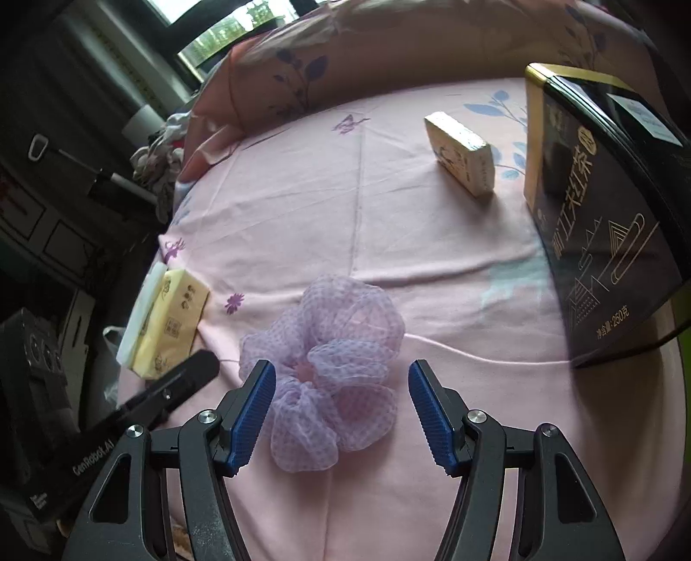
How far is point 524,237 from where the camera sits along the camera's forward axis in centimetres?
16.5

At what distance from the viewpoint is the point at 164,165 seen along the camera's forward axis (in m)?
0.487

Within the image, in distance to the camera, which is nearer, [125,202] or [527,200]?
[527,200]

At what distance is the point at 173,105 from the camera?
81.6 cm

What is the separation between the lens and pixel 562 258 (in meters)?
0.123

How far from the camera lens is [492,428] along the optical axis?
67 mm

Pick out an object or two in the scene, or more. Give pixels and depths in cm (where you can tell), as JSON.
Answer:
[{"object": "small cream box", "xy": [460, 153], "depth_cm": 17.0}, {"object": "yellow tissue pack", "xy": [166, 319], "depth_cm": 22.4}, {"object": "frilly lilac mesh scrunchie", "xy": [328, 367]}, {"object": "pink printed bedsheet", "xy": [389, 242], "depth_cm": 21.2}]

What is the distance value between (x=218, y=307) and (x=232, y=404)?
201 mm

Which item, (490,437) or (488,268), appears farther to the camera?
(488,268)

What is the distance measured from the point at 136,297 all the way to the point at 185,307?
56.11 inches

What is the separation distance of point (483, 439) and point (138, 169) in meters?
0.802

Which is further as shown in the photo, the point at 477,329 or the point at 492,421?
the point at 477,329

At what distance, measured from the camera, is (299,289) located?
0.227 meters

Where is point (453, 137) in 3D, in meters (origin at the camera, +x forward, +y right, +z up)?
(0.169, 0.086, 0.124)

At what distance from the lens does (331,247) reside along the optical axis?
0.770 ft

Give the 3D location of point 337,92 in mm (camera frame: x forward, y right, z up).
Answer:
(394, -12, 381)

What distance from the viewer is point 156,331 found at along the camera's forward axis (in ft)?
0.702

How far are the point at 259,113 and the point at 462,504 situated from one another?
63.8cm
